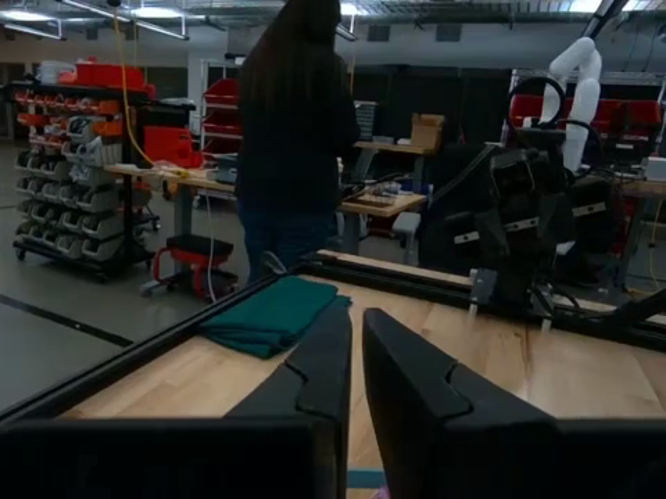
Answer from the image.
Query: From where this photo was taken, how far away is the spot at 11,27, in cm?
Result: 536.7
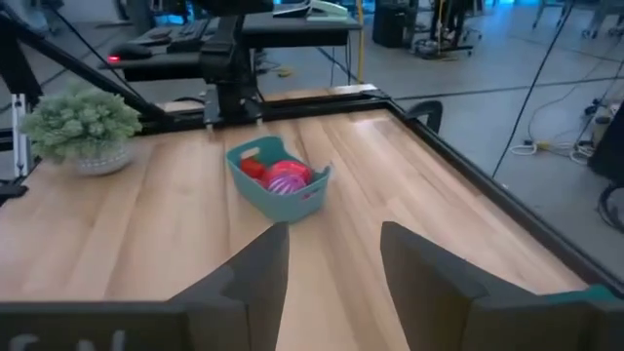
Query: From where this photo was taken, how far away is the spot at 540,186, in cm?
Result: 200.1
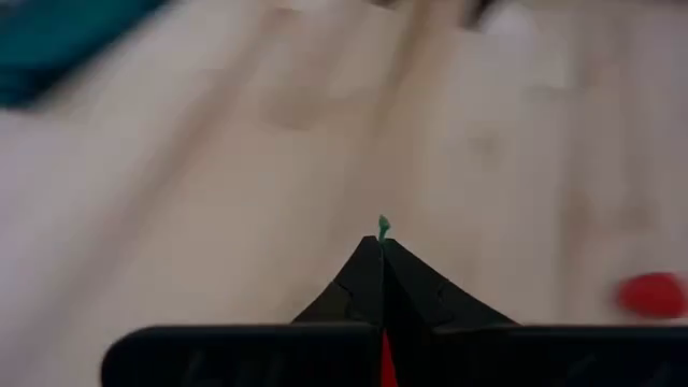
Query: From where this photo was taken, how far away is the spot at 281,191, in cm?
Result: 22.8
